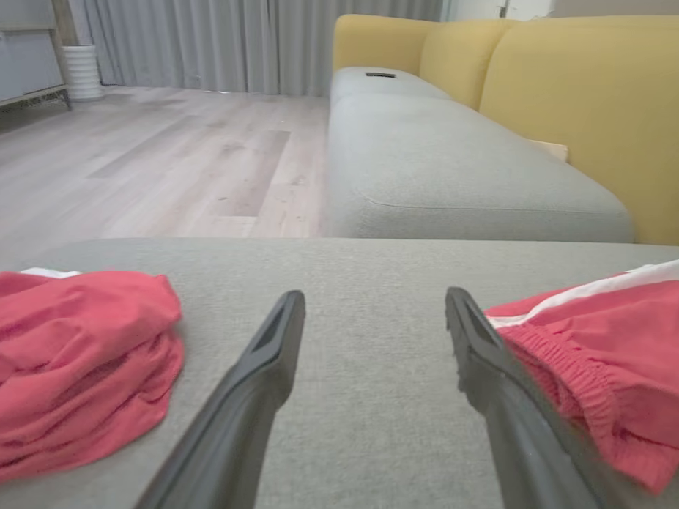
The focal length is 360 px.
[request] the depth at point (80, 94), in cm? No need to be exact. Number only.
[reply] 280
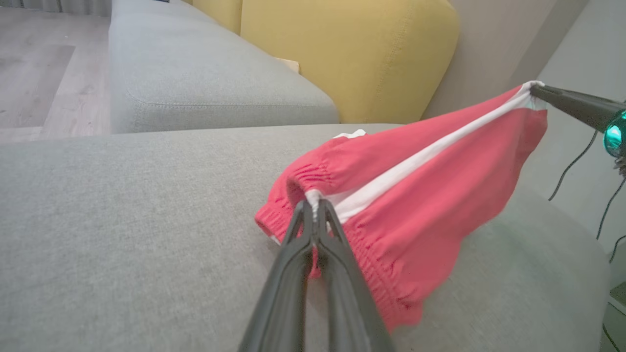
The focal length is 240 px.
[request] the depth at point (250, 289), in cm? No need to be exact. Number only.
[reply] 16
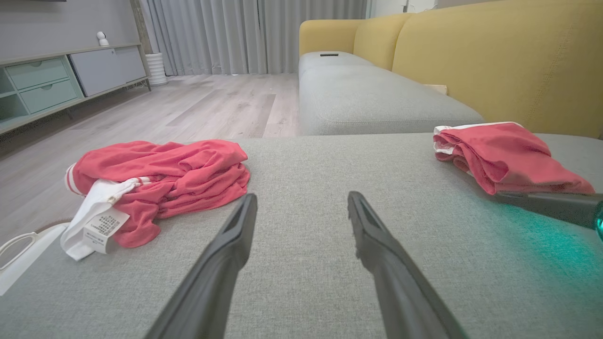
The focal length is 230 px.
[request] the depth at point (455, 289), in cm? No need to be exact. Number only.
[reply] 20
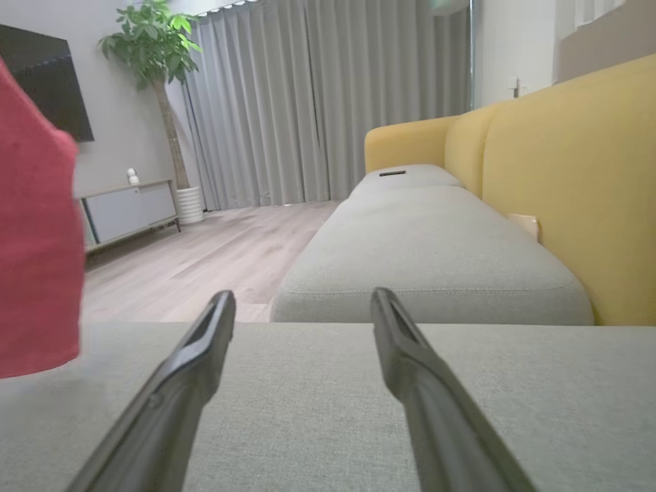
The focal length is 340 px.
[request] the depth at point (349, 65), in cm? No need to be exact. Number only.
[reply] 354
